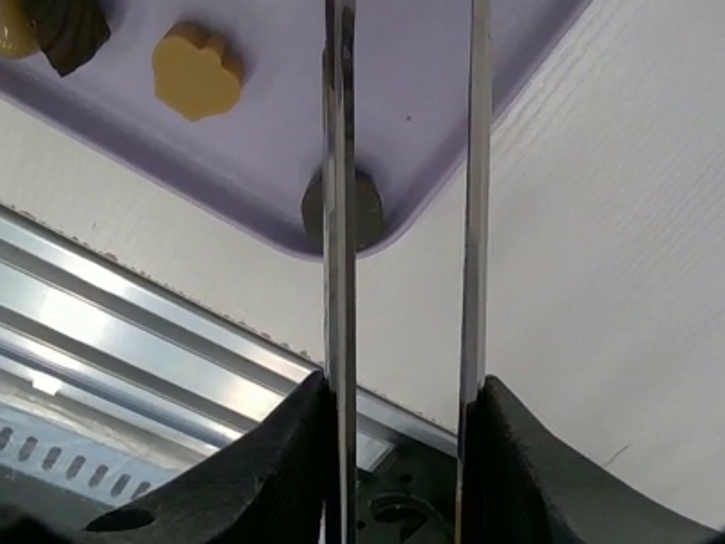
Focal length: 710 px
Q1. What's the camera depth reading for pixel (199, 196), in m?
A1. 0.248 m

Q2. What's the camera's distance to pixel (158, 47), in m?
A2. 0.213 m

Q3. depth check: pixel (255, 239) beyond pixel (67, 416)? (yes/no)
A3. no

